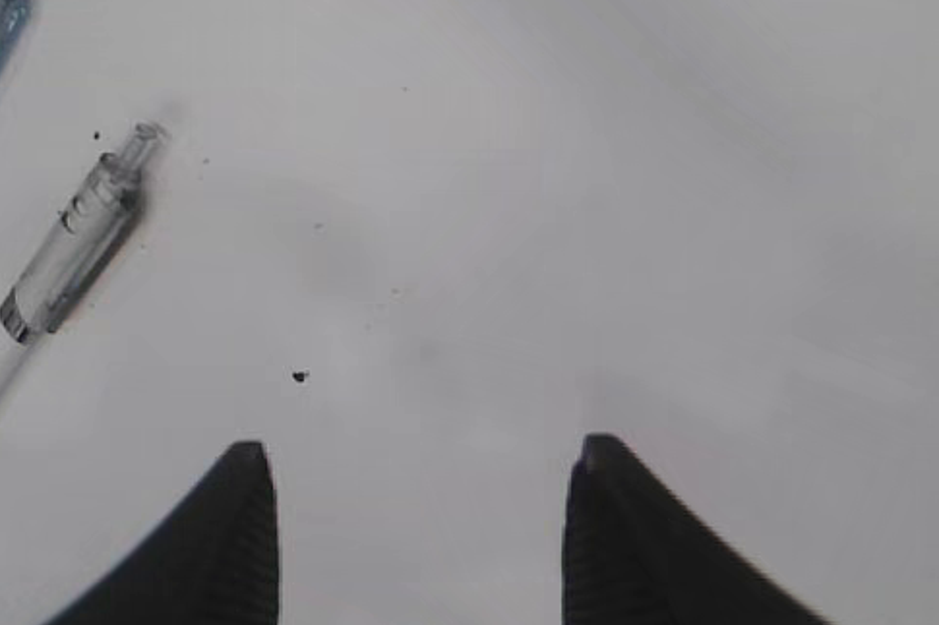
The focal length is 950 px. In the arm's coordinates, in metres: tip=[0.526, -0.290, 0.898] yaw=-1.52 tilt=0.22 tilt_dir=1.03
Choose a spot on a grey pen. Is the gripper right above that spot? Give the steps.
Grey pen: at (95, 221)
Going straight down, the gripper lands at: (491, 240)
Gap right in the image ≈ -0.094 m
Gap up in the image ≈ 0.003 m
Image right, in the arm's axes = (cos(yaw), sin(yaw)) = (cos(-1.52), sin(-1.52)) = (0.051, -0.999)
Image up, in the arm's axes = (-sin(yaw), cos(yaw)) = (0.999, 0.051)
Move = gap right × image right + gap up × image up = -0.094 × (0.051, -0.999) + 0.003 × (0.999, 0.051) = (-0.002, 0.094) m
New position = tip + move = (0.526, -0.290) + (-0.002, 0.094) = (0.524, -0.196) m
Distance to move = √((-0.002)² + 0.094²) = 0.094 m
Lined up (within 0.02 m)? 0.094 ≥ 0.02, so no
